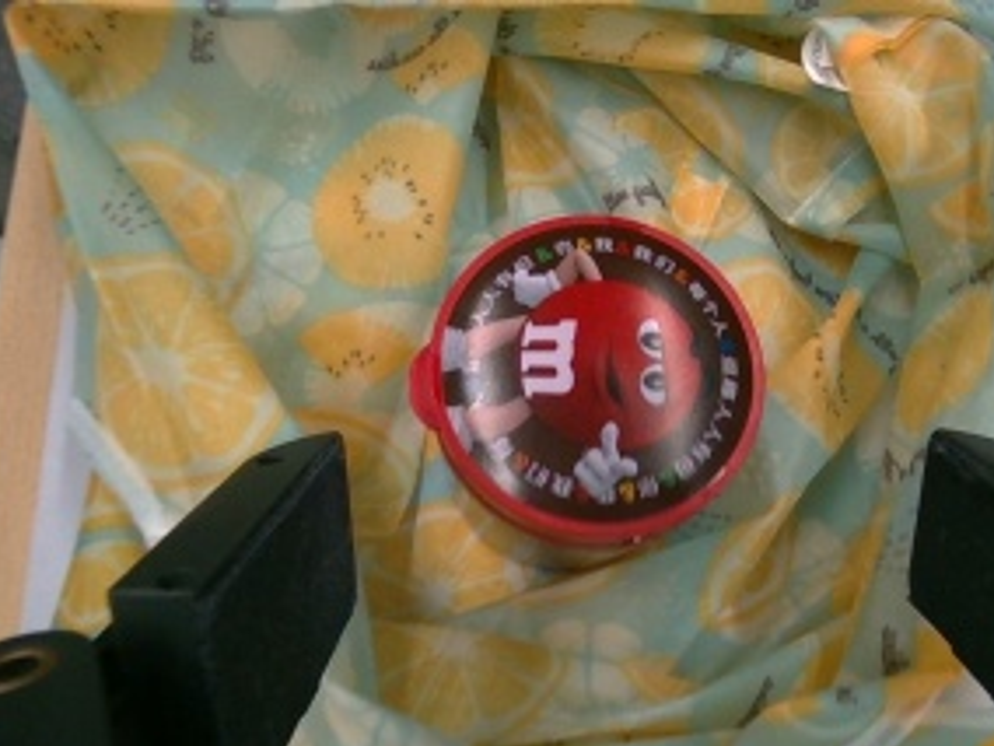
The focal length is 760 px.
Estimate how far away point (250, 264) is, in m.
0.202
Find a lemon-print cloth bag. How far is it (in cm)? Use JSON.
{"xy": [687, 688], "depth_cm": 17.4}
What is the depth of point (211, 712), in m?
0.064
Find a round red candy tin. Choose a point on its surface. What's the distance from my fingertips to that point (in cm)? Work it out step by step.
Where the fingertips would meet: at (625, 464), depth ≈ 11.2 cm
Round red candy tin: at (589, 358), depth ≈ 14.1 cm
Ahead = object depth − fingertip depth = 14.1 − 11.2 = 2.9 cm
Right of the fingertips ≈ -0.4 cm
Down from the fingertips ≈ -1.8 cm
Total distance = √(ahead² + right² + down²) = √(2.9² + (-0.4)² + (-1.8)²) = 3.4 cm
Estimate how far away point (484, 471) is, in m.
0.137
